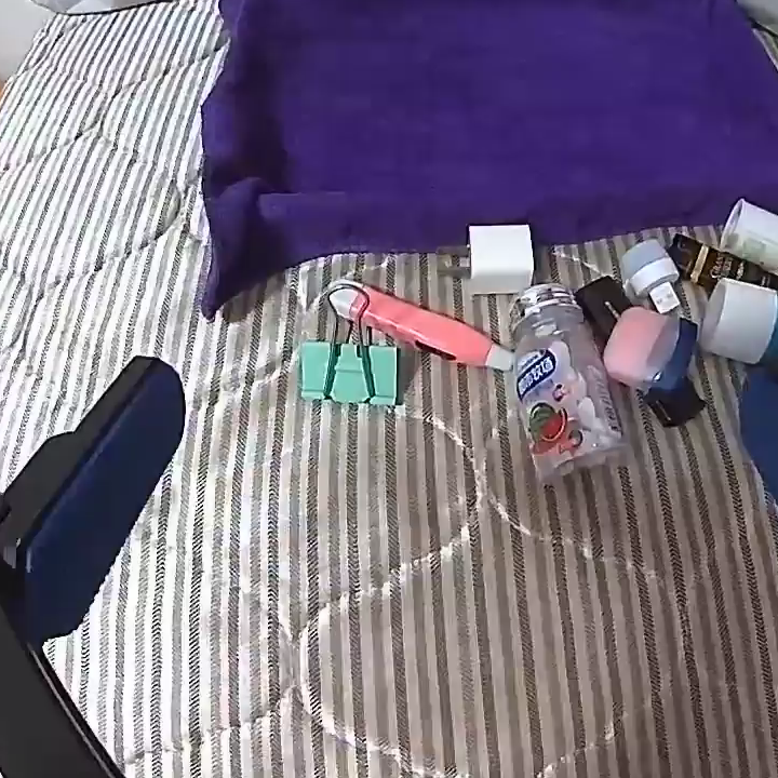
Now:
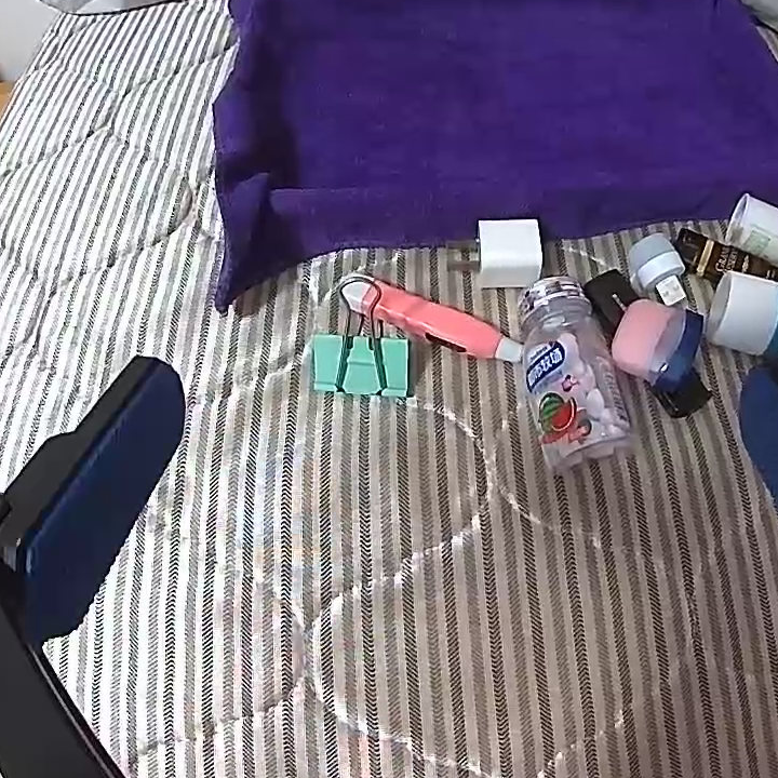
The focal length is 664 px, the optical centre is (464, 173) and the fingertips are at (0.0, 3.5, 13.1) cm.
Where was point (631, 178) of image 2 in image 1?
[625, 184]
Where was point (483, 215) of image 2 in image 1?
[474, 220]
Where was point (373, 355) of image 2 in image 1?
[361, 362]
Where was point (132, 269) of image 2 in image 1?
[119, 273]
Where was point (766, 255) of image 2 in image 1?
[762, 261]
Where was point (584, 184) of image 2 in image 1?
[577, 189]
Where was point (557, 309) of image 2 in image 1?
[548, 316]
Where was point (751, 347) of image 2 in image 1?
[746, 355]
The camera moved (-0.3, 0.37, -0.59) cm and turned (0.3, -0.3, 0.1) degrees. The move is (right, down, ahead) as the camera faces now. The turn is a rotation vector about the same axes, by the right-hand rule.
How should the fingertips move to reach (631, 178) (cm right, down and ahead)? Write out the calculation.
In image 1: (625, 184)
Lens distortion: small
Without the rotation = (625, 184) rotated by (-0.3, 0.3, -0.1) degrees = (629, 187)
Disparity in y = 187 - 178 = 9 px, too small to triangulate
Depth ≈ 31.9 cm
Right of the camera ≈ 8.2 cm
Down from the camera ≈ 0.3 cm
From the fingertips = (right, down, depth) - fingertips = (8.2, 0.3, 31.9) - (0.0, 3.5, 13.1) = (8.2, -3.2, 18.8) cm
Would closing now pinch that exact spot? no
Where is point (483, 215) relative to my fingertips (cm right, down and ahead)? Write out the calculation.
In image 1: (474, 220)
Lens distortion: small
Without the rotation = (474, 220) rotated by (-0.3, 0.3, -0.1) degrees = (478, 223)
Disparity in y = 223 - 215 = 8 px, too small to triangulate
Depth ≈ 32.0 cm
Right of the camera = (x - centre x) · depth / focal length = (483 - 464) · 32.0 / 664 = 0.9 cm
Down from the camera = (y - centre y) · depth / focal length = (215 - 173) · 32.0 / 664 = 2.0 cm
From the fingertips = (right, down, depth) - fingertips = (0.9, 2.0, 32.0) - (0.0, 3.5, 13.1) = (0.9, -1.5, 18.9) cm
Would closing now pinch that exact spot? no
